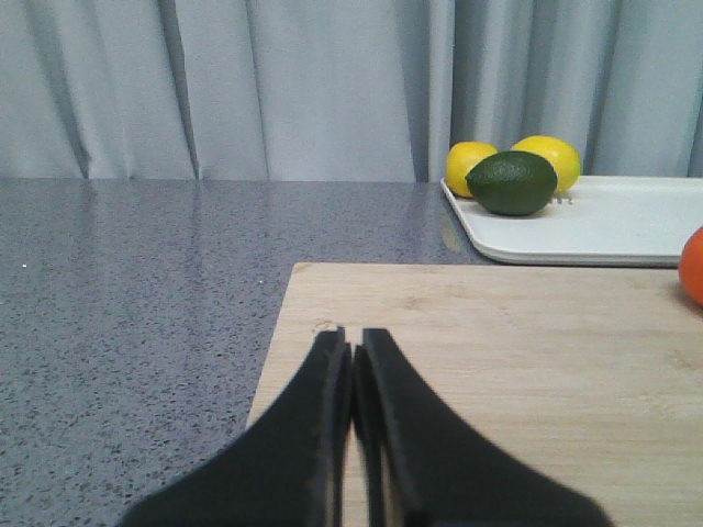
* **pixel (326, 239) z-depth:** 19.0 inches
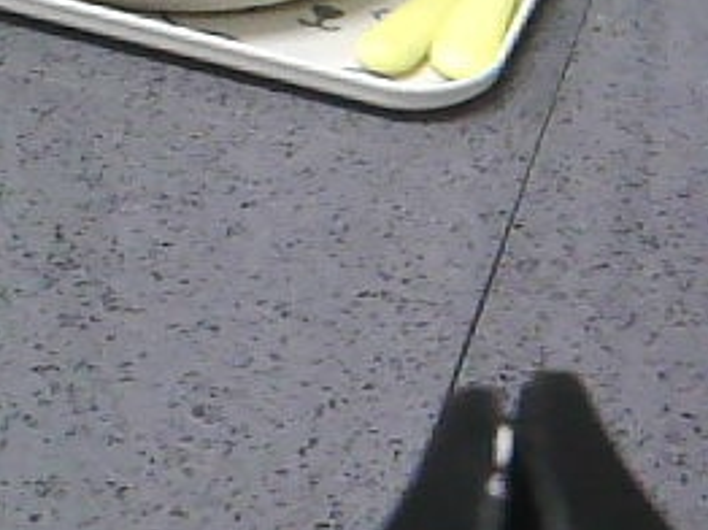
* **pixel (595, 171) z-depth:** 16.6 inches
